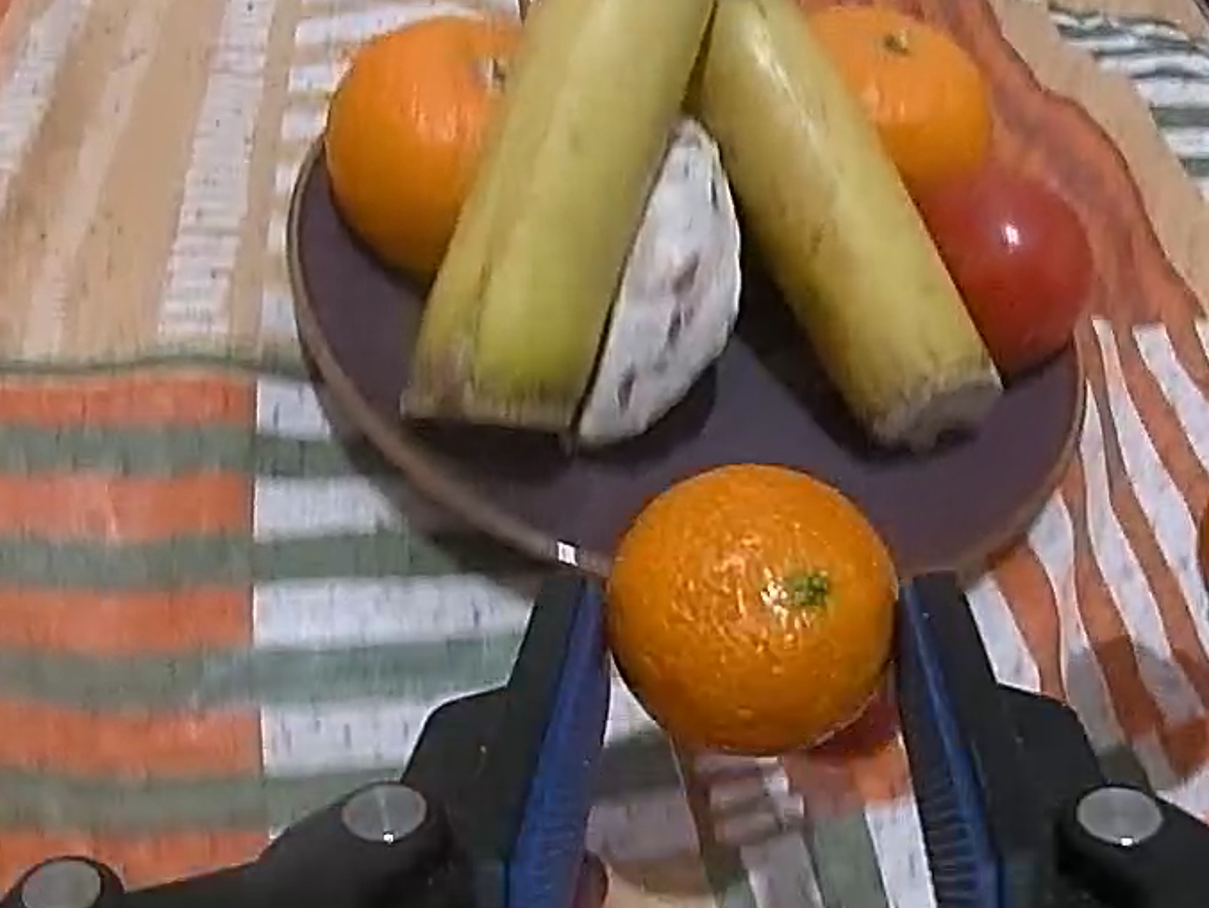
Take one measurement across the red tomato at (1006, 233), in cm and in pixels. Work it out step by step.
Physical span ≈ 4.8 cm
Edge pixels: (975, 170), (1063, 346)
Apparent span = sqrt((1063 - 975)^2 + (346 - 170)^2) = 197 px
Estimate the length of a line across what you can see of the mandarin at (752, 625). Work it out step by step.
Physical span ≈ 3.3 cm
Edge pixels: (752, 465), (752, 756)
Apparent span = 756 - 465 = 291 px
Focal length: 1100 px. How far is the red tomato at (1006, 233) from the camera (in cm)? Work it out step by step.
Depth = focal length * physical span / apparent span = 1100 * 4.8 / 197 = 26.8 cm
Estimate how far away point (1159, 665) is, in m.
0.237
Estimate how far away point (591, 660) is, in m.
0.106
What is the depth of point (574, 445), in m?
0.218
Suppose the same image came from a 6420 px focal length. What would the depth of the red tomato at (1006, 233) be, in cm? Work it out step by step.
Depth = focal length * physical span / apparent span = 6420 * 4.8 / 197 = 156.4 cm
